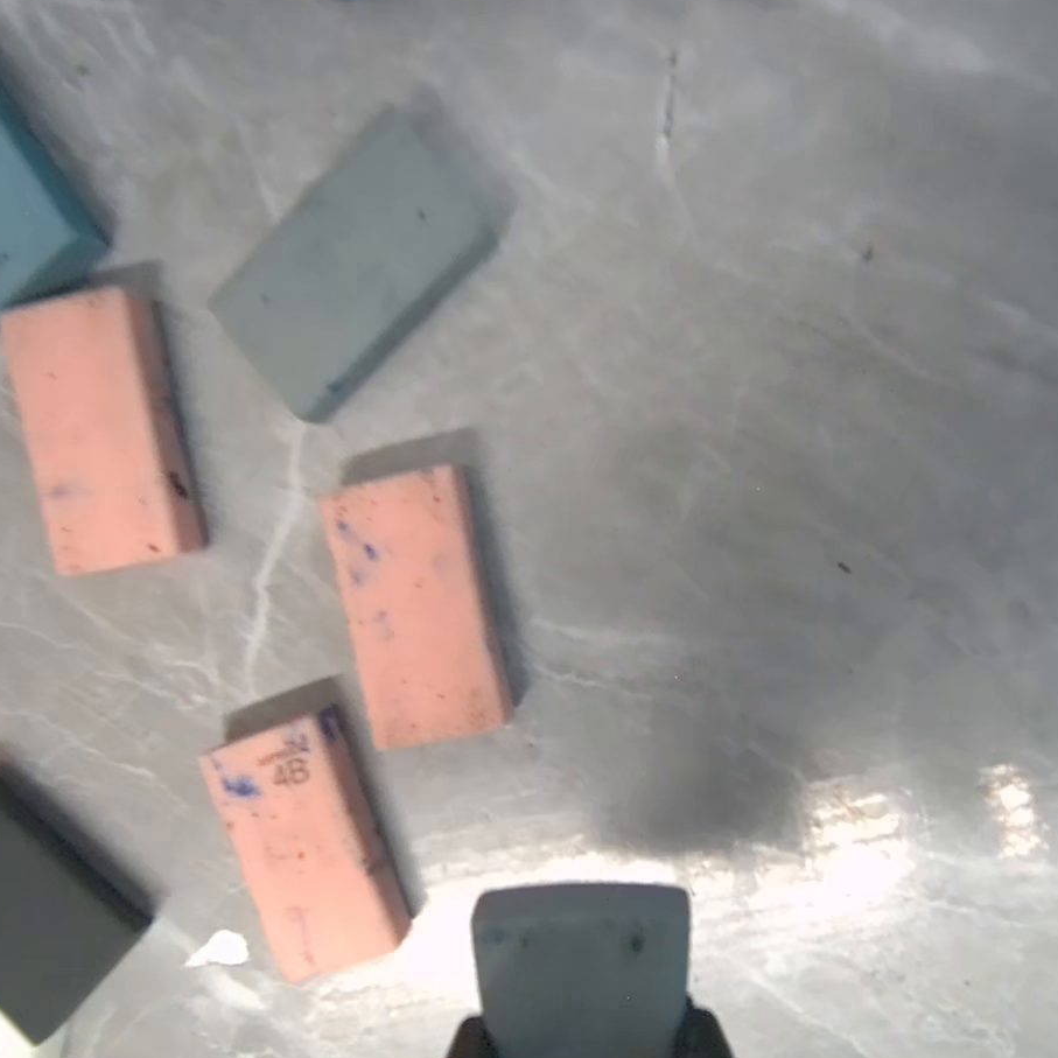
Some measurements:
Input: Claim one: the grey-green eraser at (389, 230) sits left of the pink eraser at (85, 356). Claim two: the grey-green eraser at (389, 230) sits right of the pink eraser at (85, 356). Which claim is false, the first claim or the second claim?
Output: the first claim
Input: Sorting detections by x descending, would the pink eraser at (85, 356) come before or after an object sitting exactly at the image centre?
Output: after
